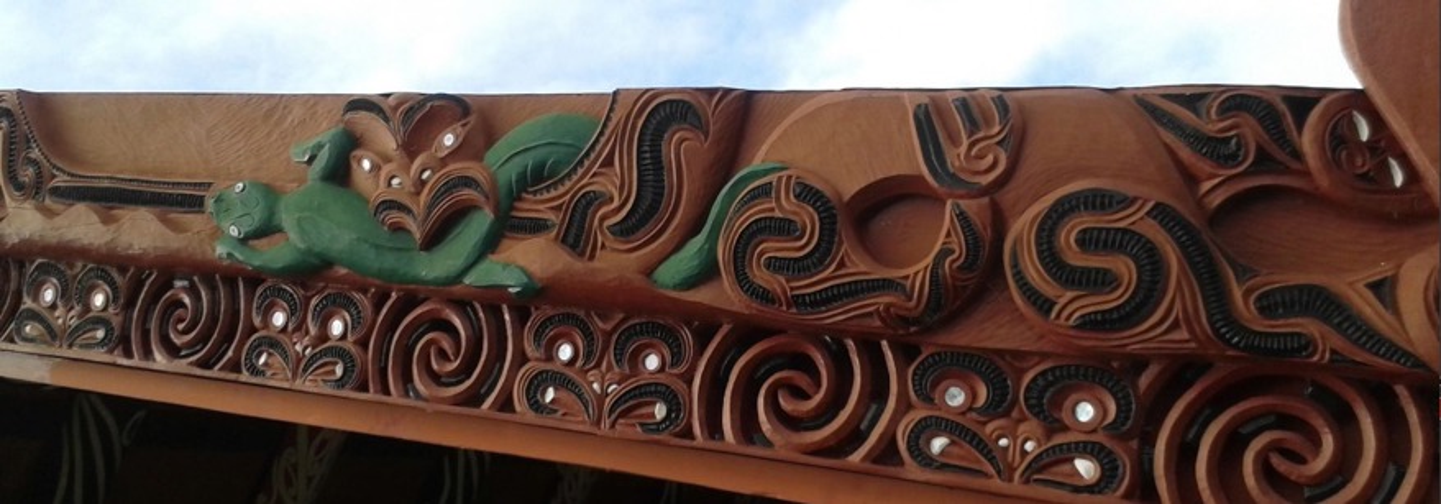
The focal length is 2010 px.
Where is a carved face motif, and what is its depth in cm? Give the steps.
Position in the image: (417, 161)
Endpoints: (371, 99), (455, 214)
Size in pixels = √((455 − 371)² + (214 − 99)²) = 142 px
True size ≈ 25.7 cm
Depth = focal length × true size / size in pixels = 2010 × 25.7 / 142 = 363.8 cm
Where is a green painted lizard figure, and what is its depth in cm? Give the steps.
Position in the image: (375, 247)
Endpoints: (217, 243), (571, 168)
Size in pixels = √((571 − 217)² + (243 − 168)²) = 362 px
True size ≈ 65.6 cm
Depth = focal length × true size / size in pixels = 2010 × 65.6 / 362 = 364.2 cm
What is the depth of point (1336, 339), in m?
2.76
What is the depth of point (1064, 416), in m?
2.97
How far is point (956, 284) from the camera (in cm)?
301.5
